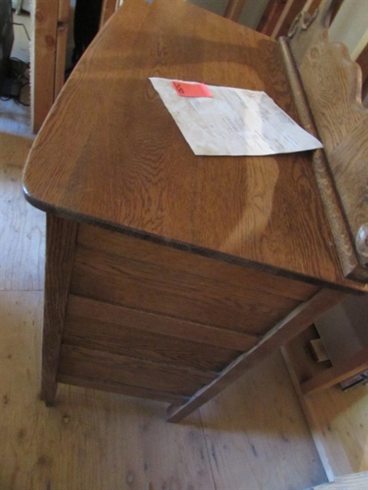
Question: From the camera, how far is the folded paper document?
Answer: Approx. 98.1 cm

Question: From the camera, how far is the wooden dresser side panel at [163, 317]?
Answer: Approx. 98.0 cm

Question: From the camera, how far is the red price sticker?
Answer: Approx. 102.1 cm

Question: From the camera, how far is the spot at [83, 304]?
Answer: Approx. 95.3 cm

